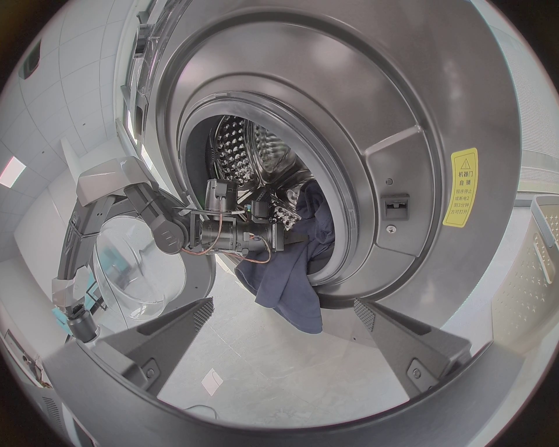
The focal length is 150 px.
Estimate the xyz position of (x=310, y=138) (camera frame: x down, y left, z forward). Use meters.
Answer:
(-0.062, -0.022, 0.100)

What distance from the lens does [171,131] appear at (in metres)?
0.194

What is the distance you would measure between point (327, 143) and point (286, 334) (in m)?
0.583

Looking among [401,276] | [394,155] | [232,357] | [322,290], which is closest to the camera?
[394,155]

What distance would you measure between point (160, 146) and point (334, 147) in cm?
33.2

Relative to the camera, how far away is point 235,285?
0.783m

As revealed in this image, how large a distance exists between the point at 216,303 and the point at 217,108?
85.6 cm

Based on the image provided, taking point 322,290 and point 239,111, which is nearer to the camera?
point 239,111

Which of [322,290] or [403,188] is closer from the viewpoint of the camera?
[403,188]

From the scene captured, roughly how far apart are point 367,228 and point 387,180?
48mm

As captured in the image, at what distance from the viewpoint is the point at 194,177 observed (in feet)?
0.859

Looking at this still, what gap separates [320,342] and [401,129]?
0.549 meters

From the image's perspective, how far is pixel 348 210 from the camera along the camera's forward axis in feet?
0.396

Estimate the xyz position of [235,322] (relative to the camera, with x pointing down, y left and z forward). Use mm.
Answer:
(441, 198, 582)

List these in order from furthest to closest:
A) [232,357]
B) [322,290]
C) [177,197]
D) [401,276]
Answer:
[232,357]
[177,197]
[322,290]
[401,276]

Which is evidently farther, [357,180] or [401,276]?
[401,276]

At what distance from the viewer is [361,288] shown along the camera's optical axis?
0.586ft

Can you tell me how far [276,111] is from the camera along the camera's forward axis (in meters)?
0.099

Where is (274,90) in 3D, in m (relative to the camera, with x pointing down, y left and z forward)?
(-0.100, 0.005, 0.091)

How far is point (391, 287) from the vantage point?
14.3 cm

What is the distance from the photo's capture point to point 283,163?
0.467m

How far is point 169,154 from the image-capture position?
24.7 centimetres

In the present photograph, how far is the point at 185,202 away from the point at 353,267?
38.3 centimetres
